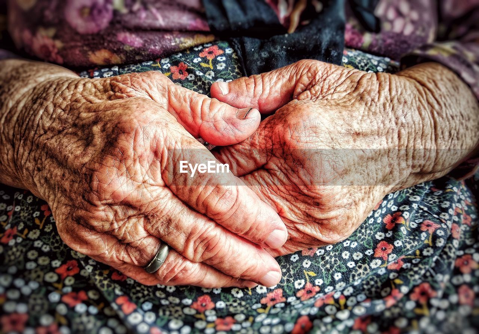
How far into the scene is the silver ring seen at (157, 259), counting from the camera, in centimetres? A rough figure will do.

22 cm

